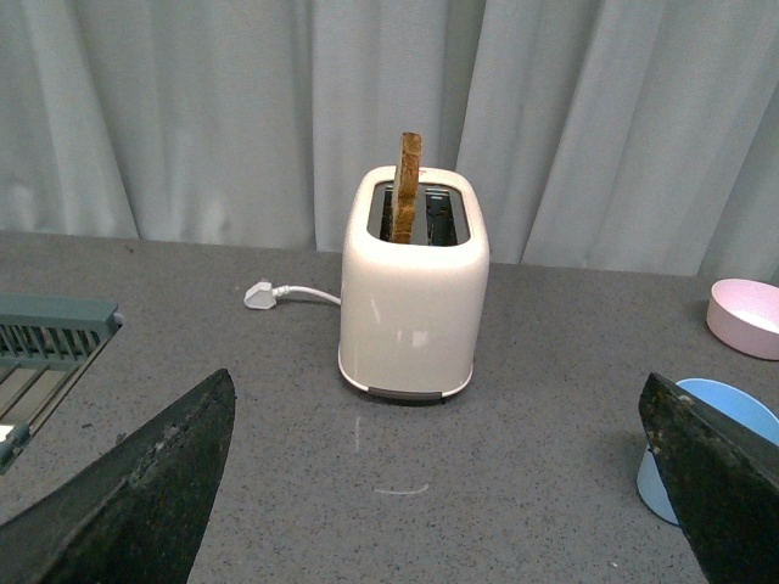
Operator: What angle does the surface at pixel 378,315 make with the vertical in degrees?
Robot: 1
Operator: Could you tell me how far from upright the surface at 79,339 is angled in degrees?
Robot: 3
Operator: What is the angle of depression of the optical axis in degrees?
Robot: 33
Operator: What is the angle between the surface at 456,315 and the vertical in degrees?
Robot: 0
